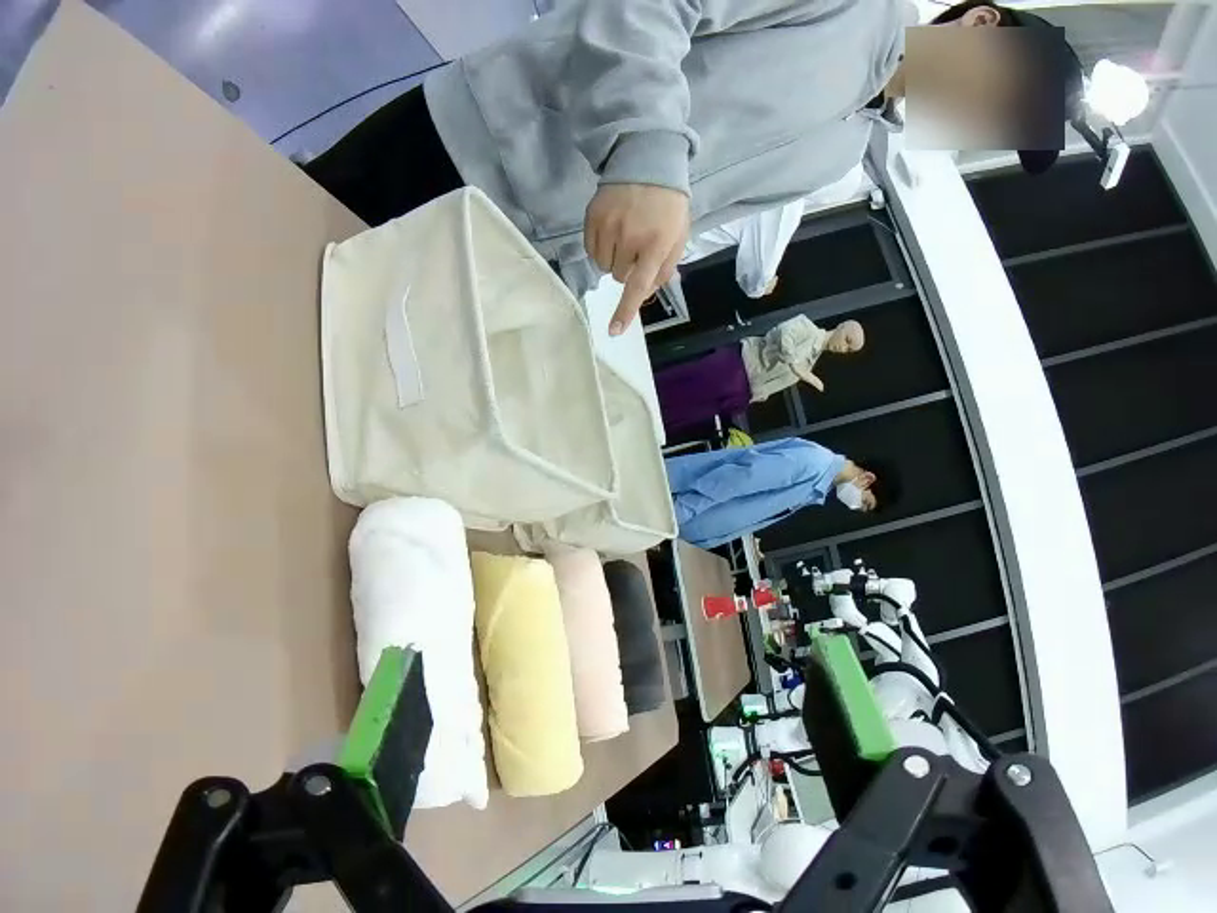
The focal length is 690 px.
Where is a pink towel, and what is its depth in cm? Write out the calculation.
Pixel: (601, 714)
Endpoints: (573, 551), (608, 738)
Size in the image = sqrt((608 - 573)**2 + (738 - 551)**2) = 190 px
Physical size ~ 21.0 cm
Depth = focal length * physical size / size in the image = 690 * 21.0 / 190 = 76.3 cm
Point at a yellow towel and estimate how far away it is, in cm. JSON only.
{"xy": [521, 638], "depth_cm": 58.2}
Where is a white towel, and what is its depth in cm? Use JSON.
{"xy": [411, 579], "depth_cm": 43.1}
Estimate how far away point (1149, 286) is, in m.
3.618
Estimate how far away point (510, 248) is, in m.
0.594
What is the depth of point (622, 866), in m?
0.990
